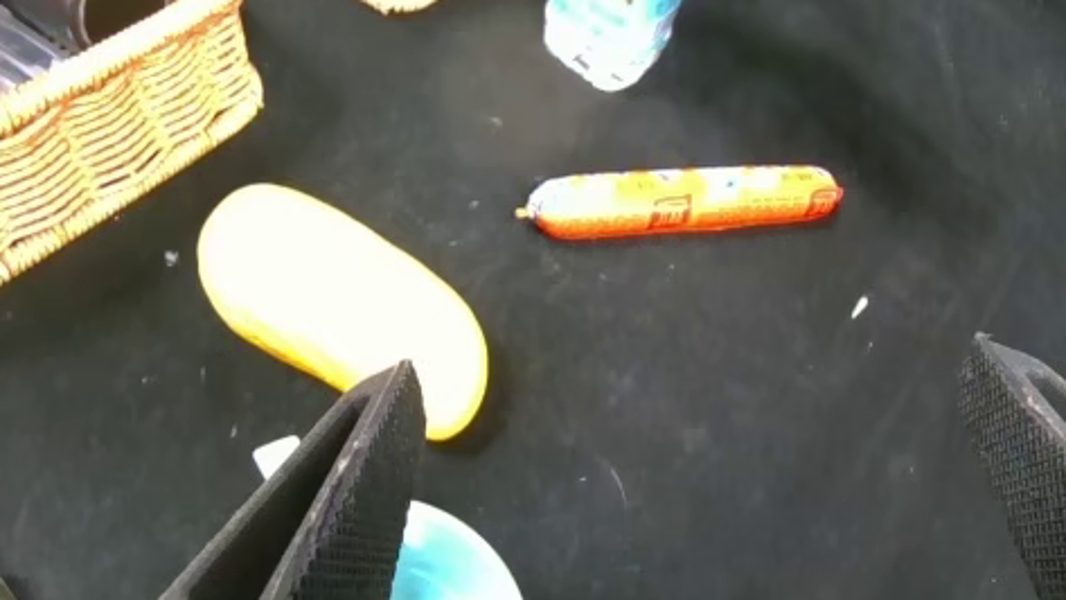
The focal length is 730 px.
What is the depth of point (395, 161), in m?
0.329
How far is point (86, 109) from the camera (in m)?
0.245
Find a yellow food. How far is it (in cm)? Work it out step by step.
Pixel: (323, 296)
Opposite edges: (203, 227), (486, 379)
Span in the image = √((486 − 203)² + (379 − 227)²) = 321 px
True span ≈ 11.1 cm
Depth = focal length × true span / span in the image = 730 × 11.1 / 321 = 25.2 cm
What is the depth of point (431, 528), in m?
0.195
